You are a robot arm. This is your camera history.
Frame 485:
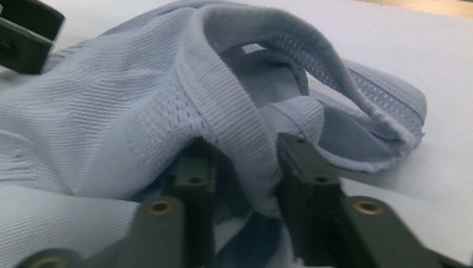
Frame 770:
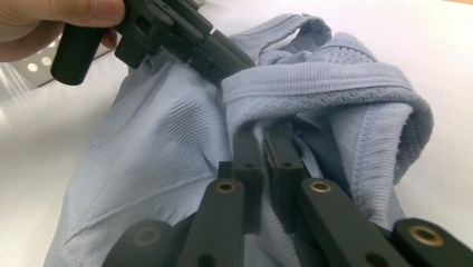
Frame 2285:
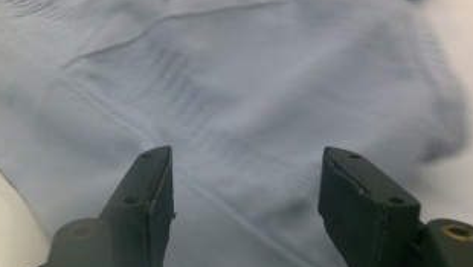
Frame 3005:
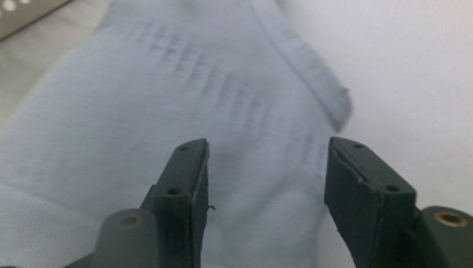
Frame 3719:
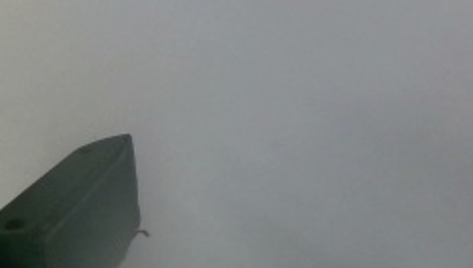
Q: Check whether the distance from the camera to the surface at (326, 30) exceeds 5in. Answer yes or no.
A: Yes.
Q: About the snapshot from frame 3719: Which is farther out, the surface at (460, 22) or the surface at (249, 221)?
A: That's the surface at (460, 22).
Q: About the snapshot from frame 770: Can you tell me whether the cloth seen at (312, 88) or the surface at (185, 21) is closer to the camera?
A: The cloth seen at (312, 88) is nearer the lens.
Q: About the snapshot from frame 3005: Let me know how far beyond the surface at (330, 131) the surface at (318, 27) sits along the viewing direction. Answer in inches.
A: Just about 3.3in.
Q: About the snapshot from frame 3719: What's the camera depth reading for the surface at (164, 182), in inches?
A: Approximately 7.2in.
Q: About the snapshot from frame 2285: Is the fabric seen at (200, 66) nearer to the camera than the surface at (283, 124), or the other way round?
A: Should be the surface at (283, 124).
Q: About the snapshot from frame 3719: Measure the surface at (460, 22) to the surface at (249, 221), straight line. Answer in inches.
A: Estimated: 6.3in.
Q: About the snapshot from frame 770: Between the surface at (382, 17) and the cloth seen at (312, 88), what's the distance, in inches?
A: Around 10.4in.
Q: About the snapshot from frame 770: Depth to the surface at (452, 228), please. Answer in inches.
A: Looks like 5.1in.
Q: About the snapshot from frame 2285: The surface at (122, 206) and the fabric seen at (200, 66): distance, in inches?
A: Looks like 5.1in.
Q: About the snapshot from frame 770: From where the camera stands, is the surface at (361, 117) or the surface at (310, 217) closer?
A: The surface at (310, 217) is closer to the camera.
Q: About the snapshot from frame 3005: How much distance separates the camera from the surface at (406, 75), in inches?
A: It's about 8.2in away.
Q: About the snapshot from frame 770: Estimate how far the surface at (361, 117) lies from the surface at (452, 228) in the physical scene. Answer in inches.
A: Just about 4.1in.
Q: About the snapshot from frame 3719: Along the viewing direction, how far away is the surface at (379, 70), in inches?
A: Looks like 8.1in.
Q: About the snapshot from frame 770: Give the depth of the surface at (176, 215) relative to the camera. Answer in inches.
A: Approximately 5.0in.
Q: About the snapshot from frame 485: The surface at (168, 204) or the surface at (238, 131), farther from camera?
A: The surface at (238, 131) lies farther out.
